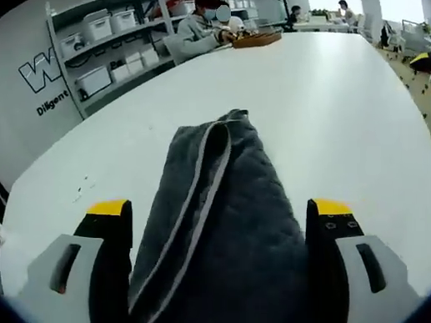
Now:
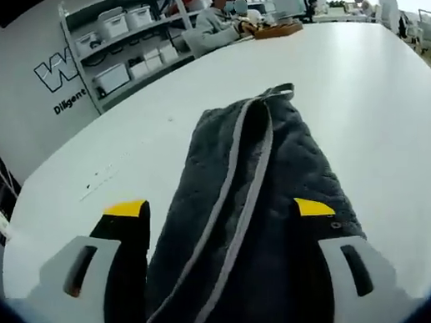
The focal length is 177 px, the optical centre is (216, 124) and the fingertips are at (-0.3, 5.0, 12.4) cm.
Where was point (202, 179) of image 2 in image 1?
[177, 181]
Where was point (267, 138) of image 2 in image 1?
[226, 152]
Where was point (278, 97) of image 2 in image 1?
[237, 120]
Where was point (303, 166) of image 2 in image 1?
[254, 174]
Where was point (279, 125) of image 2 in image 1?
[238, 141]
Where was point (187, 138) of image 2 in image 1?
[166, 148]
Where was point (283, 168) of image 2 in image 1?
[238, 175]
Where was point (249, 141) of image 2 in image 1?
[212, 154]
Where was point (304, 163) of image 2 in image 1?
[255, 171]
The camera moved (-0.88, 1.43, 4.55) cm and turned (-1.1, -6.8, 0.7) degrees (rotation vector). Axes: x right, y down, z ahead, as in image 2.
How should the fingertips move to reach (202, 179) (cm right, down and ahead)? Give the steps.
Match in image 1: (177, 181)
Lens distortion: small
Corrected for the turn = (177, 181) rotated by (1.1, 6.8, -0.7) degrees = (199, 177)
Parallax in x = 199 - 202 = -3 px, too small to triangulate
Estimated depth ≈ 13.4 cm
Right of the camera = (x - centre x) × depth / focal length = (202 - 216) × 13.4 / 177 = -1.1 cm
Down from the camera = (y - centre y) × depth / focal length = (179 - 124) × 13.4 / 177 = 4.2 cm
Offset = (right, down, depth) - fingertips = (-1.1, 4.2, 13.4) - (-0.3, 5.0, 12.4) = (-0.8, -0.8, 1.0) cm
Would closing now pinch that exact spot? maybe
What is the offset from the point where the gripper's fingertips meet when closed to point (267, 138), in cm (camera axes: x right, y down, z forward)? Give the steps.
Match in image 1: (226, 152)
Lens distortion: too large to triangulate
Estimated depth ≈ 14.4 cm
Right of the camera = (x - centre x) × depth / focal length = (267 - 216) × 14.4 / 177 = 4.1 cm
Down from the camera = (y - centre y) × depth / focal length = (138 - 124) × 14.4 / 177 = 1.1 cm
Offset = (right, down, depth) - fingertips = (4.1, 1.1, 14.4) - (-0.3, 5.0, 12.4) = (4.4, -3.9, 2.0) cm
Would closing now pinch that exact spot? no
